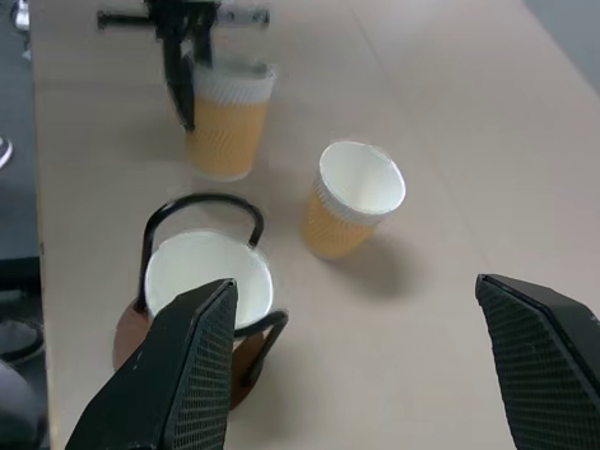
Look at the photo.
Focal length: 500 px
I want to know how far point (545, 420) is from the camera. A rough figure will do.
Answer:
77 mm
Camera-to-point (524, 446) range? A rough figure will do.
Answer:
86 mm
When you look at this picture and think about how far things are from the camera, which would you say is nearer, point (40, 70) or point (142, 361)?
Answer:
point (142, 361)
